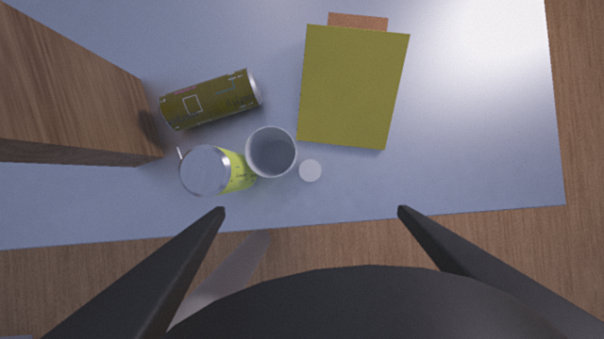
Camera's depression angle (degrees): 88
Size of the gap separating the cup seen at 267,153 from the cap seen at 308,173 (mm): 8
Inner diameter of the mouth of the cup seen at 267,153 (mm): 58
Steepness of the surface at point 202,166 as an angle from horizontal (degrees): 0
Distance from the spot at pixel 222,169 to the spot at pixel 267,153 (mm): 132
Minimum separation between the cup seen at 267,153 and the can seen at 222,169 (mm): 6
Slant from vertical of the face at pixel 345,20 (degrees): 90
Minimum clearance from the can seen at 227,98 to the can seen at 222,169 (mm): 55
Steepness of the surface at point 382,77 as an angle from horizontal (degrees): 20
